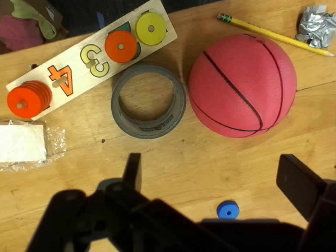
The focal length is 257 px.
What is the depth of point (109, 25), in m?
0.308
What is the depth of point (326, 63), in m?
0.371
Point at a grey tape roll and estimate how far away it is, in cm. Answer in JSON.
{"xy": [161, 126], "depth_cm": 33.9}
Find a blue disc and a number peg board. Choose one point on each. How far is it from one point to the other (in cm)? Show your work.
Blue disc: pixel (228, 210), depth ≈ 43.5 cm
Number peg board: pixel (79, 82), depth ≈ 32.8 cm
Difference in the image plane ≈ 29.5 cm
Depth difference = 43.5 - 32.8 = 10.7 cm
Straight-line distance = √(difference in the image plane² + depth difference²) = √(29.5² + 10.7²) = 31.4 cm
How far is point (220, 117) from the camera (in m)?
0.269
